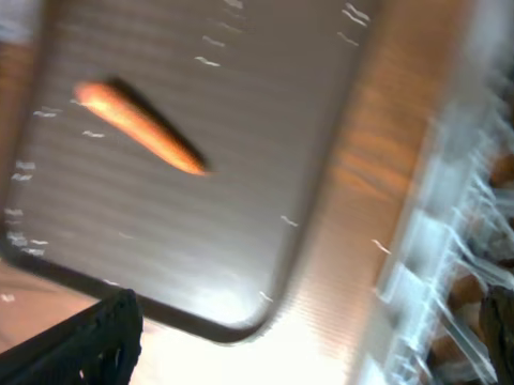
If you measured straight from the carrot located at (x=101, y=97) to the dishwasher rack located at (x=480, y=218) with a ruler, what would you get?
353 mm
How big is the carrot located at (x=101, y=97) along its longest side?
147 mm
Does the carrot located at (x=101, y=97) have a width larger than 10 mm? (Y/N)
Y
